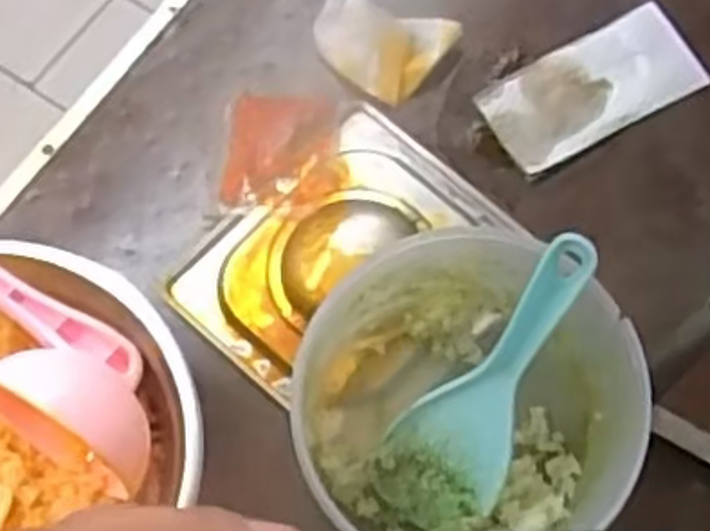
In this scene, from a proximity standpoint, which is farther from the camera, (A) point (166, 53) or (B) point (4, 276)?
(A) point (166, 53)

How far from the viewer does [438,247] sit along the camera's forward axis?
1.715 feet

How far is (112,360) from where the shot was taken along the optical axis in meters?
0.578

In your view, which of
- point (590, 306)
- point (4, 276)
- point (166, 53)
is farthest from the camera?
point (166, 53)

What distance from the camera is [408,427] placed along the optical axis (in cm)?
56.4

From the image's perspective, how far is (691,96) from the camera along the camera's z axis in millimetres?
668

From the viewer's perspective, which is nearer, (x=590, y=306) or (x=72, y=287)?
(x=590, y=306)

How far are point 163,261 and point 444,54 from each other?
0.221m

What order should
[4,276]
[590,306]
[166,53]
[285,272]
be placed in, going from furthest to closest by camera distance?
[166,53], [285,272], [4,276], [590,306]

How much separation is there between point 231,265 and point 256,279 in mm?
18

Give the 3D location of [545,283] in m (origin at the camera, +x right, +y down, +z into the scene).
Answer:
(0.094, 0.009, 0.516)

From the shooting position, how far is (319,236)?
634 millimetres

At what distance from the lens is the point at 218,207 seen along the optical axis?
66.0 cm

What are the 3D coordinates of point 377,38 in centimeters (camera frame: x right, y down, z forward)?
(1.5, -14.4, 67.8)

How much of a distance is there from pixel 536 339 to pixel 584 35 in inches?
10.40

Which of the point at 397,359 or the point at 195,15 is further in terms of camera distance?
the point at 195,15

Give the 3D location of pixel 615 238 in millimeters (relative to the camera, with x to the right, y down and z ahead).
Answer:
(161, -17, 644)

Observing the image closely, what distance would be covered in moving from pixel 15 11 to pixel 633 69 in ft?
3.747

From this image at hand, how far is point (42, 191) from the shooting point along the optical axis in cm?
67.7

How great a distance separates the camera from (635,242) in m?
0.641

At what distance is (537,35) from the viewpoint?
2.331ft

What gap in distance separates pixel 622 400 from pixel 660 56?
0.254 metres

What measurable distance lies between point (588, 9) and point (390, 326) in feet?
0.878
